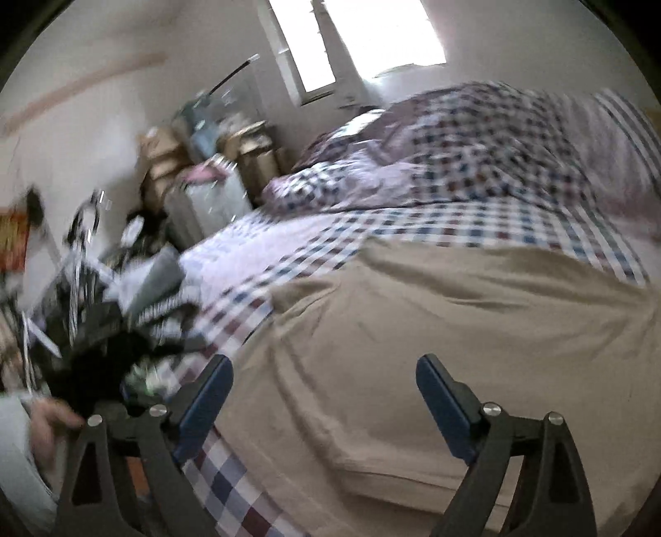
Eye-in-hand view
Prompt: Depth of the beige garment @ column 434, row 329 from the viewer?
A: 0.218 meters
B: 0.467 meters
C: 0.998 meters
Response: A

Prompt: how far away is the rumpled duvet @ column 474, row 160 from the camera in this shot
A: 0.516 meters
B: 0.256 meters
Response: A

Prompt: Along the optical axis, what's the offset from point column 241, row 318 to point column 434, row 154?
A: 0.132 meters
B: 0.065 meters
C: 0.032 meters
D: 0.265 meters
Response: D

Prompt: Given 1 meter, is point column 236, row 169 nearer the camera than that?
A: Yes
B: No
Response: B

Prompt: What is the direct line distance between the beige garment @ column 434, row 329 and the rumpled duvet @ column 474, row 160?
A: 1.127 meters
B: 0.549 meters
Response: B

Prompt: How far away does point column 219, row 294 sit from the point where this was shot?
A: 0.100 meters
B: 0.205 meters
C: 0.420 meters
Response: C

